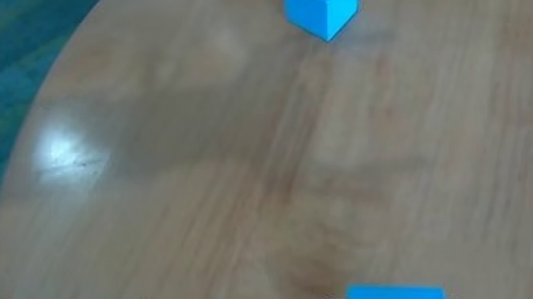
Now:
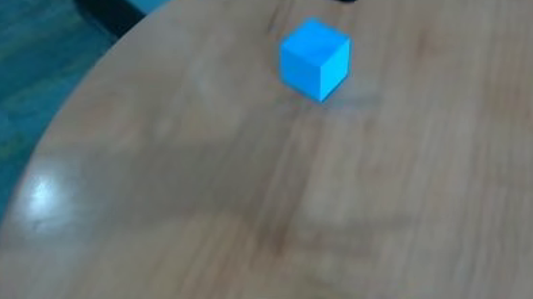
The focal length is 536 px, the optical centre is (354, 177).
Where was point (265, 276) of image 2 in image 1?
[274, 223]
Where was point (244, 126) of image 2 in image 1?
[248, 68]
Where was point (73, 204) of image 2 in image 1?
[76, 154]
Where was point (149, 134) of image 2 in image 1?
[151, 80]
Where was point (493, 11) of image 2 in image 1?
out of view
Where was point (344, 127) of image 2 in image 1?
[354, 67]
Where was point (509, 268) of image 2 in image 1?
[530, 211]
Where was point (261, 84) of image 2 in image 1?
[266, 24]
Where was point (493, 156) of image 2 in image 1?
[513, 93]
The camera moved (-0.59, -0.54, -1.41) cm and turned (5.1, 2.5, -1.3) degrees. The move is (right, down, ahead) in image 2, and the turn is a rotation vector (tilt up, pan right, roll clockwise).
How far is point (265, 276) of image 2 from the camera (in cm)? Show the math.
Match in image 1: (274, 223)
Lens distortion: small
Corrected for the turn = (274, 223) rotated by (-5.1, -2.5, 1.3) degrees = (247, 270)
Shift in x = 247 - 265 = -18 px
Pixels from centre = 247 - 354 = -107 px
Depth = (focal length × move right - pixels from centre × move ahead) / shift = (536 × (-0.59) - (-107) × (-1.41)) / (-18) = (-316.24 - 150.87) / (-18) = -467.11 / (-18) = 26.0 cm
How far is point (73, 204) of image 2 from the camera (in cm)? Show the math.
Match in image 1: (76, 154)
Lens distortion: small
Corrected for the turn = (76, 154) rotated by (-5.1, -2.5, 1.3) degrees = (46, 195)
Shift in x = 46 - 73 = -27 px
Pixels from centre = 46 - 354 = -308 px
Depth = (focal length × move right - pixels from centre × move ahead) / shift = (536 × (-0.59) - (-308) × (-1.41)) / (-27) = (-316.24 - 434.28) / (-27) = -750.52 / (-27) = 27.8 cm
